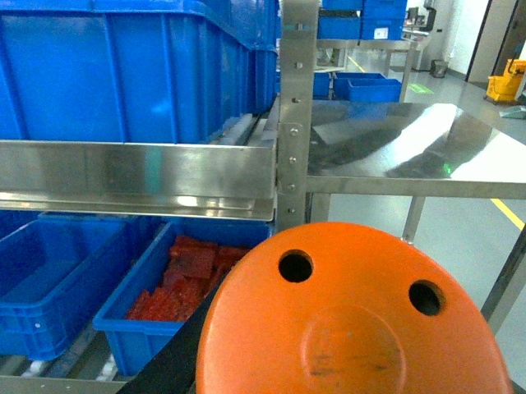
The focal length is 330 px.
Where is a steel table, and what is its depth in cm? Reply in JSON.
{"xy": [412, 148], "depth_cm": 77.6}
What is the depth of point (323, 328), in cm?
7.5
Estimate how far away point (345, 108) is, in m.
1.089
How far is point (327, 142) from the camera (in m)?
0.805
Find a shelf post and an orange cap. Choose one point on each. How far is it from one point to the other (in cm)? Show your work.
Shelf post: at (296, 114), depth ≈ 50.9 cm
Orange cap: at (353, 328), depth ≈ 7.5 cm
Difference across the image ≈ 16.9 cm
Depth difference = 50.9 - 7.5 = 43.4 cm
Distance = √(difference across the image² + depth difference²) = √(16.9² + 43.4²) = 46.6 cm
